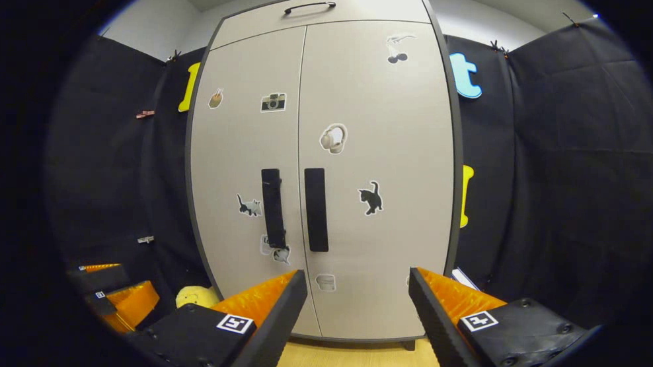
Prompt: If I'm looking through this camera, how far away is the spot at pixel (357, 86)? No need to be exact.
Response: 318 millimetres

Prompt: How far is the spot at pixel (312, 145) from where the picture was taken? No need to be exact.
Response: 346 millimetres

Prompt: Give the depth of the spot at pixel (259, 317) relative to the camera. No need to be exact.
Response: 84 millimetres

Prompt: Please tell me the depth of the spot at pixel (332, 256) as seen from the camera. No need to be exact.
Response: 366 millimetres

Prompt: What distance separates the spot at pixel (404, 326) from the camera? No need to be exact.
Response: 363 millimetres

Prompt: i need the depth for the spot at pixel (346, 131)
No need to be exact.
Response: 332 millimetres

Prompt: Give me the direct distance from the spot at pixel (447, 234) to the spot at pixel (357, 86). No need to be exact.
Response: 333 millimetres

